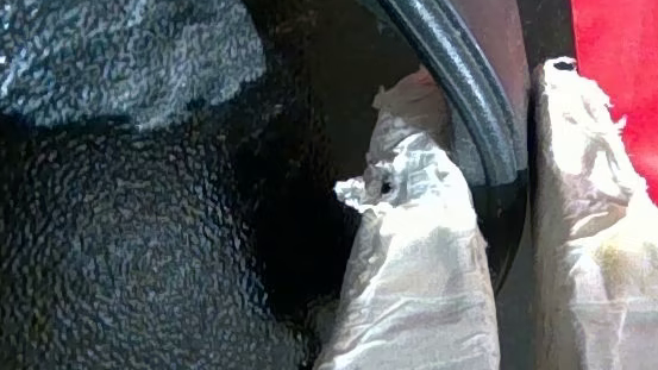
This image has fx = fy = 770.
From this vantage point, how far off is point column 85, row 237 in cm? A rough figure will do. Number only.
13
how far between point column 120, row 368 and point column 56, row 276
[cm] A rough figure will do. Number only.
2
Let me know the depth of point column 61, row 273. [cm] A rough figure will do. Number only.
13
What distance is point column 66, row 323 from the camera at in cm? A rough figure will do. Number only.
13
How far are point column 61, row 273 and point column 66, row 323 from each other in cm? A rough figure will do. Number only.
1
